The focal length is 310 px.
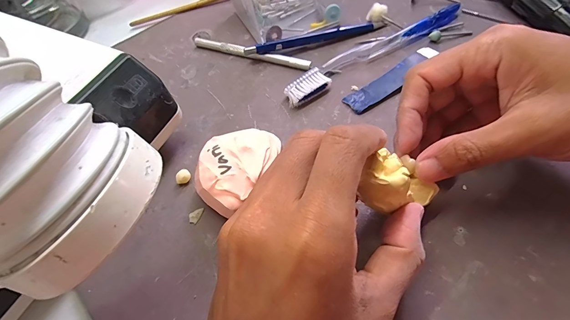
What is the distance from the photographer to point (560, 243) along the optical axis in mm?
180

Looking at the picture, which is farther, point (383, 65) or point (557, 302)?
point (383, 65)

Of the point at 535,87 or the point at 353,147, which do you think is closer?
the point at 353,147

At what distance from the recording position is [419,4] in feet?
1.021

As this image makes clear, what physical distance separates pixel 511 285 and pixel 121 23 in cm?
40.0

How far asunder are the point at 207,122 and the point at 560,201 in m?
0.243

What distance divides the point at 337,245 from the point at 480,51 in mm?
132

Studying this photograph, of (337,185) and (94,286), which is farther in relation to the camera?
(94,286)

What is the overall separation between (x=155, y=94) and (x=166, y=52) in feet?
0.406

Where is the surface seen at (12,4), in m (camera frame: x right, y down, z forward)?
(-0.251, -0.144, 0.289)

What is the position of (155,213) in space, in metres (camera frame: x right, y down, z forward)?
(-0.086, 0.035, 0.208)

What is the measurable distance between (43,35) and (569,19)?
1.287ft

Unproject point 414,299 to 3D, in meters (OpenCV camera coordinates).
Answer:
(0.069, 0.075, 0.169)

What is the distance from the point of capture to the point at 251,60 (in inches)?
11.21

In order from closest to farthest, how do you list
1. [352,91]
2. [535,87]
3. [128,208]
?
[128,208]
[535,87]
[352,91]

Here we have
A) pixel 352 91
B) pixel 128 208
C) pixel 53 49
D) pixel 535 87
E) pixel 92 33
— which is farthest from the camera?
pixel 92 33

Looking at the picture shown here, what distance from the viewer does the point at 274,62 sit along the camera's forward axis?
277 millimetres

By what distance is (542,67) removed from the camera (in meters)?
0.149

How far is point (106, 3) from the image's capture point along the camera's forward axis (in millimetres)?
355

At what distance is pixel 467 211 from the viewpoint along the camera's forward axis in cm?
19.4

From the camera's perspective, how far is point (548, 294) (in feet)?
0.543

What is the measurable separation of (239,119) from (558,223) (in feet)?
0.719

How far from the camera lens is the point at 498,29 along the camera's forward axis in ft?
0.531
